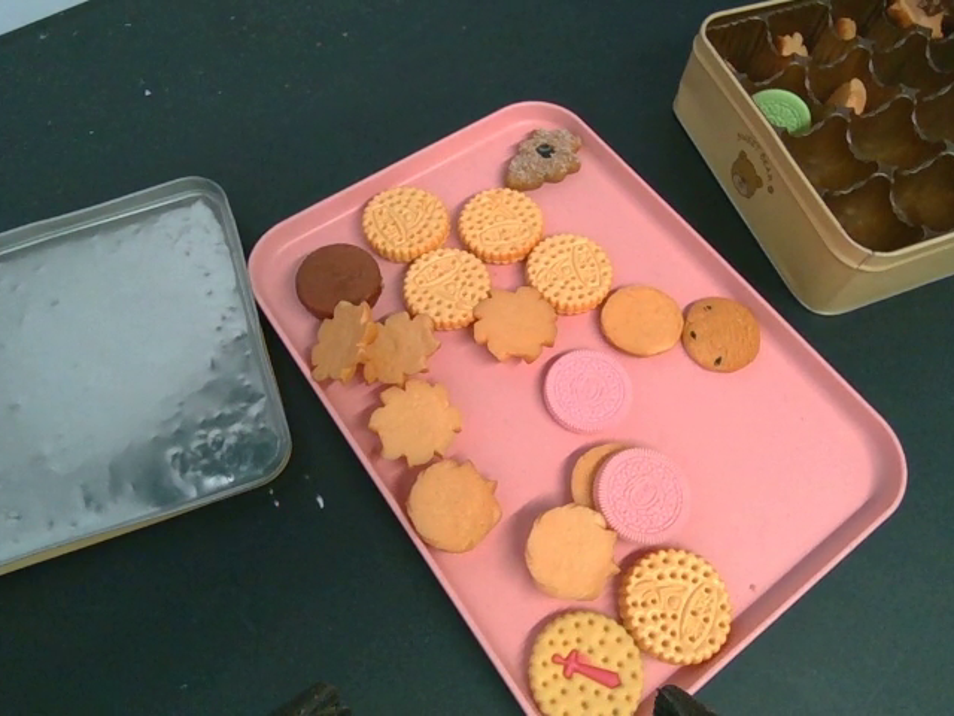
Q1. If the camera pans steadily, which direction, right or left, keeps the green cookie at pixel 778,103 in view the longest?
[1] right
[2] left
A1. 1

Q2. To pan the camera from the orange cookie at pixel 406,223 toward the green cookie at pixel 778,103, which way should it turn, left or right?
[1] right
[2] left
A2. 1

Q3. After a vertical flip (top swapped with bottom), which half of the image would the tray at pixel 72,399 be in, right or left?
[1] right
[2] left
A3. 2

